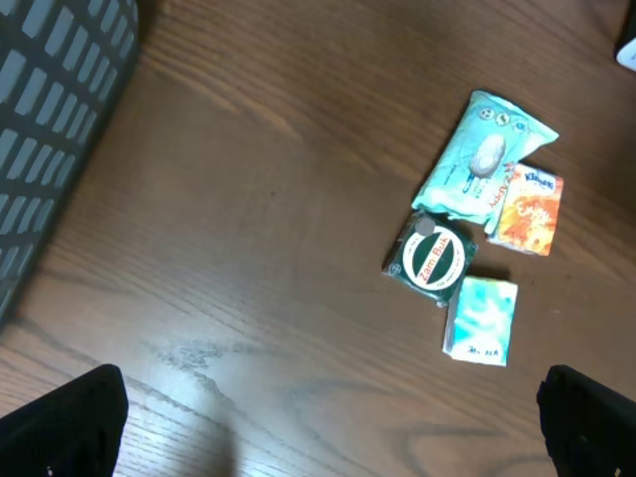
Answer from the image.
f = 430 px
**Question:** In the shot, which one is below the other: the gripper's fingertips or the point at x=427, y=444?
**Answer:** the point at x=427, y=444

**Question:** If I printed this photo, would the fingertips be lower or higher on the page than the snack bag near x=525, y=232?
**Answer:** lower

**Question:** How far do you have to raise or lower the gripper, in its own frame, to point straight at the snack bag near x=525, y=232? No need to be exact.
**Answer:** 9 centimetres down

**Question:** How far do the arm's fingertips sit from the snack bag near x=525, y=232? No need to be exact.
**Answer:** 34 centimetres

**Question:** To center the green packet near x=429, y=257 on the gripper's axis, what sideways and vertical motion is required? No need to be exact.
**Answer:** 9 centimetres to the right / 11 centimetres down

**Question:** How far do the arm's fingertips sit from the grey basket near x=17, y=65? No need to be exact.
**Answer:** 23 centimetres

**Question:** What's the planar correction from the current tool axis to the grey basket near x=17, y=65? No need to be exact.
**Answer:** 16 centimetres to the left / 6 centimetres up

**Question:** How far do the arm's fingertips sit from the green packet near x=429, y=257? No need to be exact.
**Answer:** 30 centimetres

